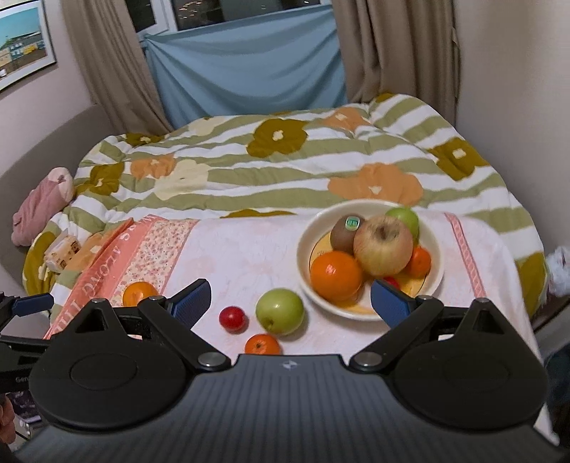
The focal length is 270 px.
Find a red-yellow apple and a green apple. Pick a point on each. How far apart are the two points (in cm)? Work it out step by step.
Red-yellow apple: at (383, 246), depth ≈ 27.8 cm
Green apple: at (280, 311), depth ≈ 27.4 cm
Gap in the image plane ≈ 13.2 cm
Depth gap = 27.8 − 27.4 = 0.4 cm
Total distance = √(gap in the image plane² + depth gap²) = √(13.2² + 0.4²) = 13.2 cm
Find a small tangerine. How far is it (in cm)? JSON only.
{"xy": [263, 344], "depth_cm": 26.1}
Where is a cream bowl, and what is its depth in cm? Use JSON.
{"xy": [436, 264], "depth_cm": 29.6}
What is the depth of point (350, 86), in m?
1.244
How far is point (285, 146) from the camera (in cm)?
96.6
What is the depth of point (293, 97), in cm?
145.2
